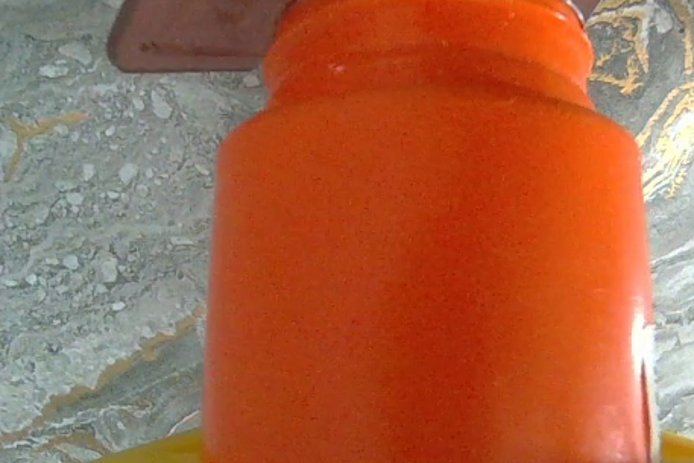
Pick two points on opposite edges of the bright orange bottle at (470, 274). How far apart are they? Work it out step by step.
True size ~ 5.0 cm
Opposite edges: (210, 274), (649, 274)
Size in the image = 649 - 210 = 439 px
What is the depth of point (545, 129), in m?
0.062
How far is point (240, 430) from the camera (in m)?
0.060
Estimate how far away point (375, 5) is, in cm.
6.4
